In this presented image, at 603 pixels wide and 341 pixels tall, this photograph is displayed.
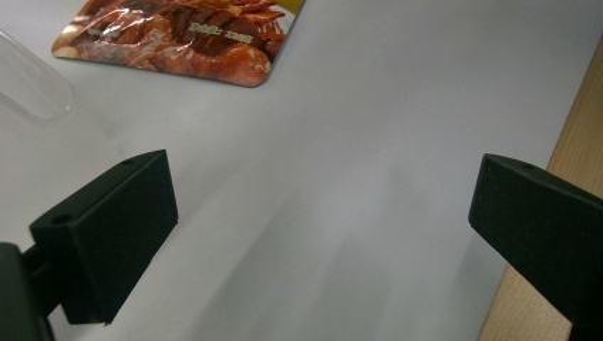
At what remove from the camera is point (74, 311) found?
6.1 cm

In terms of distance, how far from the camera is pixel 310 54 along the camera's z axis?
0.20 meters

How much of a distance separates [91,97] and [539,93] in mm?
264

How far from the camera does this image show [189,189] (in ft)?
0.50

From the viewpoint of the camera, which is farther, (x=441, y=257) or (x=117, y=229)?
(x=441, y=257)

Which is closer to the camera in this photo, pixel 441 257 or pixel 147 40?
pixel 441 257

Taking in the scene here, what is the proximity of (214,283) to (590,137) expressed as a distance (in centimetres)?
19.4

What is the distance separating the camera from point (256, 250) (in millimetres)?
134

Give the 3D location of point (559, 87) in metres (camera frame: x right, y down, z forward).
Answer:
(0.145, -0.047, 0.173)

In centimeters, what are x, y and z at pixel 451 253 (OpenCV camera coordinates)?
(6.2, 3.4, 12.8)

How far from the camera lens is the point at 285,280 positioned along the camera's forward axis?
12.6cm

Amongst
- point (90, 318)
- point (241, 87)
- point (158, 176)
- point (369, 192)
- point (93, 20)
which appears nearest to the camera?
point (90, 318)

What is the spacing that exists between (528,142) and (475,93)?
0.128 ft

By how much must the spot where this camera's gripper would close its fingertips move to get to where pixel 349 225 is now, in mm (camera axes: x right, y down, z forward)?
(11, 22, 25)

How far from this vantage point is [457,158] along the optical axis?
0.15 meters

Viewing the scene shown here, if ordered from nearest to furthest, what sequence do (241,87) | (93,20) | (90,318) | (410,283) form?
(90,318) → (410,283) → (241,87) → (93,20)

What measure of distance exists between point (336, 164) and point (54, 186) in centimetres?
14.4

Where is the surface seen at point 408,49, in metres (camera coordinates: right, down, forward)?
(0.069, -0.078, 0.197)

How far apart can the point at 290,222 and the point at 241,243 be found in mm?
24

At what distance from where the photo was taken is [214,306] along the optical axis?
0.402 feet

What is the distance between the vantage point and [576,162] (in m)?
0.15

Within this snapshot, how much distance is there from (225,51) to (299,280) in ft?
0.48

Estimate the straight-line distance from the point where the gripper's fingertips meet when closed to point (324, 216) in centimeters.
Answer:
3.4

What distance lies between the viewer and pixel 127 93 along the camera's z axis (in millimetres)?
190

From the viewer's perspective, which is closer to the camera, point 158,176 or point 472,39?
point 158,176

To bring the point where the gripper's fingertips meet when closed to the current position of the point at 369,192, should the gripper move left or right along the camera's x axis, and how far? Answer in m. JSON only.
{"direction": "right", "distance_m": 0.022}

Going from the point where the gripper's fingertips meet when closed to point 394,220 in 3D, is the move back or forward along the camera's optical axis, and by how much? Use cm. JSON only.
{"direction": "forward", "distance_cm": 2.5}
